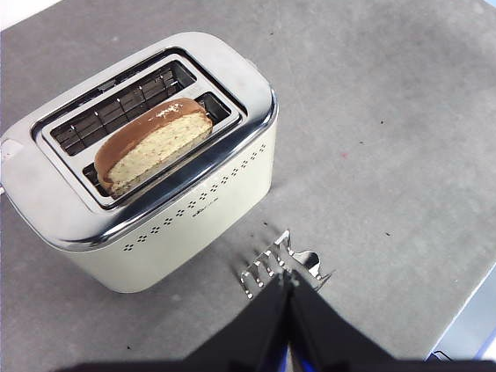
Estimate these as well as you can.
the toaster at (129, 239) breadth (centimetres): 25.0
